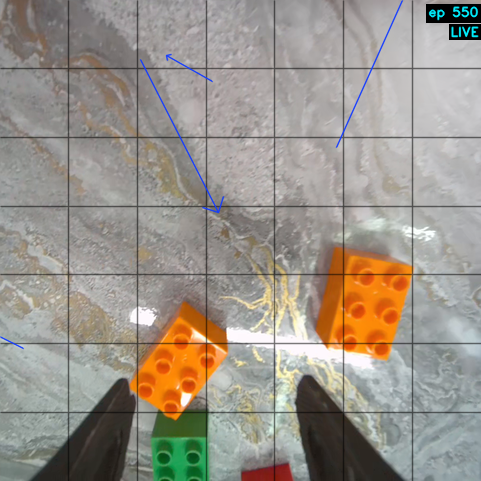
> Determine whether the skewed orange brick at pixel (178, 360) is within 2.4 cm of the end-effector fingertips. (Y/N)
N
